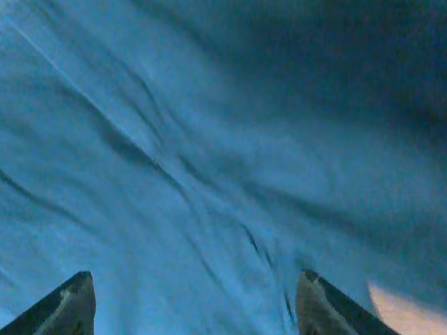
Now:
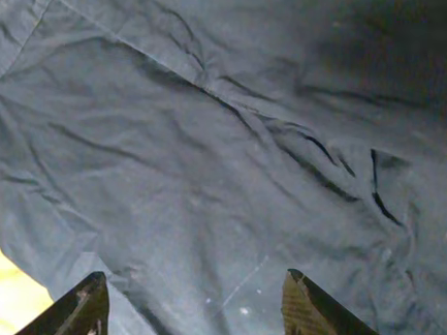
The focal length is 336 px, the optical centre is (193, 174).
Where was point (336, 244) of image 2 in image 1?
hidden
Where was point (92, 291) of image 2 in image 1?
on the gripper
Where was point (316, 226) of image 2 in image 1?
hidden
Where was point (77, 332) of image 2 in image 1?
on the gripper
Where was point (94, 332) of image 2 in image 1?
on the gripper
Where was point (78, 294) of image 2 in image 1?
on the gripper
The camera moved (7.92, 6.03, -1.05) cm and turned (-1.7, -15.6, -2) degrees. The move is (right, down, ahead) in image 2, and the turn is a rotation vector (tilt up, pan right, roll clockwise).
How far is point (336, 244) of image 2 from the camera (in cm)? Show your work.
Match in image 1: hidden, so can't triangulate
Depth by eye ≈ 22.7 cm
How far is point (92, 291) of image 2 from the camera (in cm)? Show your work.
Match in image 1: it moves with the camera, so can't triangulate
Depth by eye ≈ 8.0 cm
